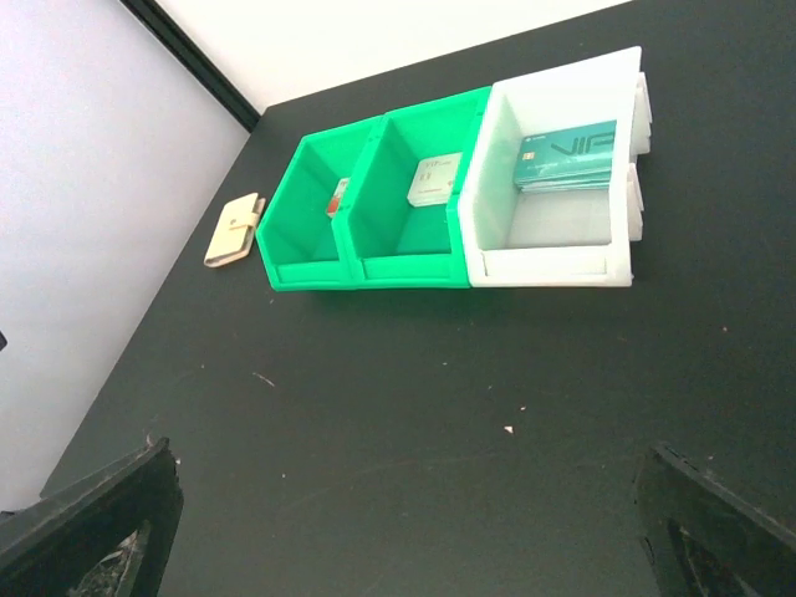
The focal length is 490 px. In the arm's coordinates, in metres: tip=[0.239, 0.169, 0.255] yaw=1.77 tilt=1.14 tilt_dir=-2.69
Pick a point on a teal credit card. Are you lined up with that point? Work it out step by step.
Teal credit card: pixel (567, 154)
Where the gripper would land if lowered vertically: (621, 585)
Offset right in the image ≈ 0.042 m (measured in the arm's xy plane; from this camera angle, the point appears left of the landing spot)
Offset up in the image ≈ 0.326 m
Image right, in the arm's axes = (cos(yaw), sin(yaw)) = (cos(1.77), sin(1.77)) = (-0.198, 0.980)
Image up, in the arm's axes = (-sin(yaw), cos(yaw)) = (-0.980, -0.198)
Move = offset right × image right + offset up × image up = 0.042 × (-0.198, 0.980) + 0.326 × (-0.980, -0.198) = (-0.328, -0.023) m
New position = tip + move = (0.239, 0.169) + (-0.328, -0.023) = (-0.089, 0.146) m
Distance to move = √((-0.328)² + (-0.023)²) = 0.329 m
Lined up (within 0.02 m)? 0.329 ≥ 0.02, so no
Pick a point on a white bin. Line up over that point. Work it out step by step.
White bin: pixel (537, 254)
Where the gripper would land if lowered vertically: (621, 585)
Offset right in the image ≈ 0.002 m
Offset up in the image ≈ 0.208 m
Image right, in the arm's axes = (cos(yaw), sin(yaw)) = (cos(1.77), sin(1.77)) = (-0.198, 0.980)
Image up, in the arm's axes = (-sin(yaw), cos(yaw)) = (-0.980, -0.198)
Move = offset right × image right + offset up × image up = 0.002 × (-0.198, 0.980) + 0.208 × (-0.980, -0.198) = (-0.204, -0.039) m
New position = tip + move = (0.239, 0.169) + (-0.204, -0.039) = (0.035, 0.130) m
Distance to move = √((-0.204)² + (-0.039)²) = 0.208 m
Lined up before moving (within 0.02 m)? 0.208 ≥ 0.02, so no
